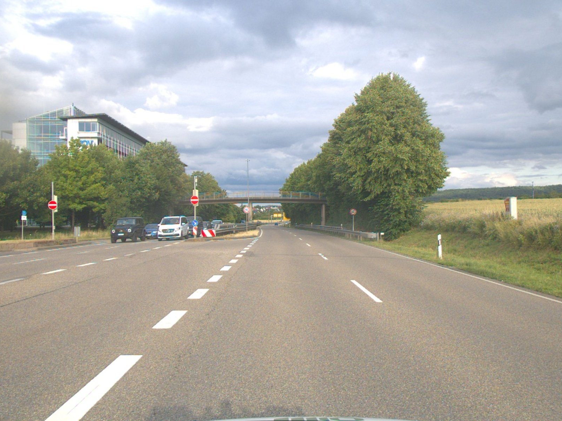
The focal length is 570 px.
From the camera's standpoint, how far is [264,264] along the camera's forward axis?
19.9 metres

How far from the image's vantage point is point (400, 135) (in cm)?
4666

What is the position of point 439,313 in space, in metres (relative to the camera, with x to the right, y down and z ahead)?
(2.68, 1.66, 9.60)

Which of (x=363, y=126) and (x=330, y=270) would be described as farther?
(x=363, y=126)

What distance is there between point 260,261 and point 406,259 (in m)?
6.17

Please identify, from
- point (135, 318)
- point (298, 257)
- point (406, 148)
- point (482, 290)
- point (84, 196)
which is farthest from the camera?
point (84, 196)

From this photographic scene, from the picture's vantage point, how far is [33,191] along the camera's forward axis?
184ft

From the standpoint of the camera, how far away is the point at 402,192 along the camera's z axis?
4423 centimetres

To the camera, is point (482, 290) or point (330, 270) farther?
point (330, 270)

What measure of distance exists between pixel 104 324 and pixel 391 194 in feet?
130

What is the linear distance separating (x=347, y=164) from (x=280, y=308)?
121 feet

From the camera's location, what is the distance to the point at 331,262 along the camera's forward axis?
2065cm

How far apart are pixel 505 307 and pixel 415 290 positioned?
265cm

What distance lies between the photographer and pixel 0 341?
734cm

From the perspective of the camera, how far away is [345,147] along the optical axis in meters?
46.7

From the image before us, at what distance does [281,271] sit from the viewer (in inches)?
670

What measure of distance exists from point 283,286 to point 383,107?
34919mm

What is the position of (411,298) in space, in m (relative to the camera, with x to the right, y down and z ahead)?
(2.64, 1.69, 11.43)

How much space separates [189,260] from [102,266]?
3579 mm

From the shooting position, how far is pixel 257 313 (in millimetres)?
9383

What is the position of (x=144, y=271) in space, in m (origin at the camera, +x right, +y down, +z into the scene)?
(-4.08, 1.74, 17.05)

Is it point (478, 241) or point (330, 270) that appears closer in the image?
point (330, 270)

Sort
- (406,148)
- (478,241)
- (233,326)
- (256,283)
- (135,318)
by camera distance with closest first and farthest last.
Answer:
(233,326)
(135,318)
(256,283)
(478,241)
(406,148)
